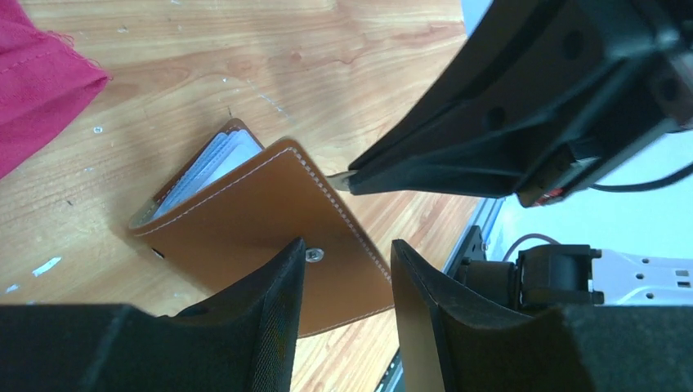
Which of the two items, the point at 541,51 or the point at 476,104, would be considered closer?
the point at 541,51

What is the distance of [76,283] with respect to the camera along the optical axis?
131mm

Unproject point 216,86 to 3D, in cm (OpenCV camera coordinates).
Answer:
(-7.1, -6.0, 18.4)

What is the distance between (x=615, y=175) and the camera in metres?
0.583

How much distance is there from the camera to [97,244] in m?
0.137

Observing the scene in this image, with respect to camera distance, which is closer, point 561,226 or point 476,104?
point 476,104

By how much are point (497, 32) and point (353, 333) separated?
0.224m

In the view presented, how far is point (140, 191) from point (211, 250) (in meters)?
0.041

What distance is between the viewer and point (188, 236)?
0.143m

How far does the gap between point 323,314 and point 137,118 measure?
4.82 inches

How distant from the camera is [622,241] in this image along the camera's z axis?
2.049ft

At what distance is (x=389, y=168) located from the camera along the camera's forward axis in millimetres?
159

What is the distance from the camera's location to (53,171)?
127mm

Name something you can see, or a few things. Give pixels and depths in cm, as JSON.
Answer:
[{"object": "metal snap", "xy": [313, 256], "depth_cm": 15.1}]

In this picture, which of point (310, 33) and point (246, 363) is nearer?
point (246, 363)

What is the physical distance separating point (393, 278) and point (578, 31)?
0.323 feet

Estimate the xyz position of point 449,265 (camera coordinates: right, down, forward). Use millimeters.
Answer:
(121, 82, 438)

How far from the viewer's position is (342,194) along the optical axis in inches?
10.57
